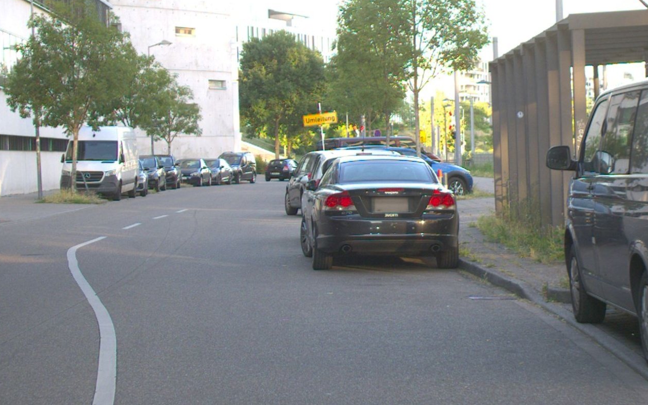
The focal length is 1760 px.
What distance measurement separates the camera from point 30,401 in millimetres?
10473

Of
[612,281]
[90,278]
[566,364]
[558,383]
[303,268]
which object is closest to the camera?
[558,383]

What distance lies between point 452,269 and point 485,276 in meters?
1.30

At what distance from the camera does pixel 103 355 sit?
12.9 metres

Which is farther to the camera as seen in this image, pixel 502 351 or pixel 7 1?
pixel 7 1

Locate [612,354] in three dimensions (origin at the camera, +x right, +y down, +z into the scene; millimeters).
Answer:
(2087, 1091, 12725)

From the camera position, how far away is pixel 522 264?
20.2 meters

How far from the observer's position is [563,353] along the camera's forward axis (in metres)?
12.7

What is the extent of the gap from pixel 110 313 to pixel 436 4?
27804 millimetres

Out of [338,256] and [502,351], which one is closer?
[502,351]

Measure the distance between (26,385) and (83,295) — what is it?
22.7 ft

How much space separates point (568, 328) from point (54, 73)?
141 feet

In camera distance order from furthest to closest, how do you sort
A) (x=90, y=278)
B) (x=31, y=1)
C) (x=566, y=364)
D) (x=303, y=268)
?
1. (x=31, y=1)
2. (x=303, y=268)
3. (x=90, y=278)
4. (x=566, y=364)

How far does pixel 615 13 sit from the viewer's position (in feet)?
63.7

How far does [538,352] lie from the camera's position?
12722 millimetres

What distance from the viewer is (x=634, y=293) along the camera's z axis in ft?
40.5

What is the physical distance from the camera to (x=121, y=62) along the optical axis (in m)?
55.6

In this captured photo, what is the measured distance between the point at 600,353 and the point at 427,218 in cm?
816

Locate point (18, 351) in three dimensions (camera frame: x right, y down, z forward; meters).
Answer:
(-2.27, 1.10, 13.14)

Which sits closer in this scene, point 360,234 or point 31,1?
point 360,234

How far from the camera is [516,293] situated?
18.0 m

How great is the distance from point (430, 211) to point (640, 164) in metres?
9.04

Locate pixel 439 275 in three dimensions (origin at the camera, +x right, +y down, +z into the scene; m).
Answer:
(1.37, 0.85, 20.77)
